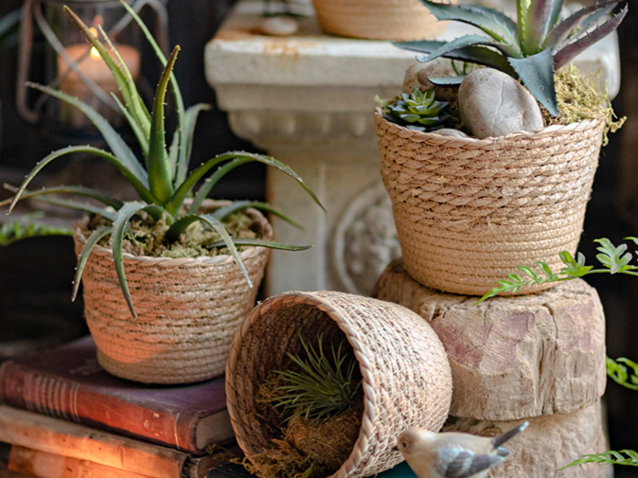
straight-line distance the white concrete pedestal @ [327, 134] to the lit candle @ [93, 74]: 0.8 feet
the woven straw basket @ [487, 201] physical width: 0.5 feet
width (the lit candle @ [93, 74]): 0.3 feet
